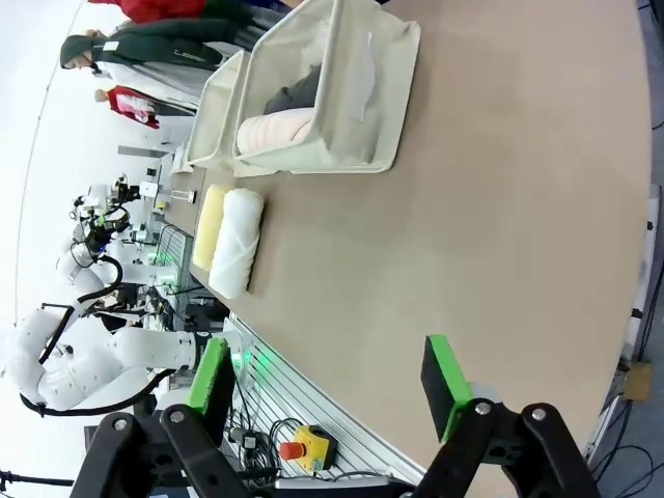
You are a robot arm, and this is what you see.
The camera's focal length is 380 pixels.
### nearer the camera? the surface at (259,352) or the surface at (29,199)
The surface at (259,352) sits closer.

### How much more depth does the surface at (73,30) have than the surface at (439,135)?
124.9 inches behind.

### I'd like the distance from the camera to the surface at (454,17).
Close to 15.1 inches.

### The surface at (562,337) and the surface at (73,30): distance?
It's about 232.9 inches.

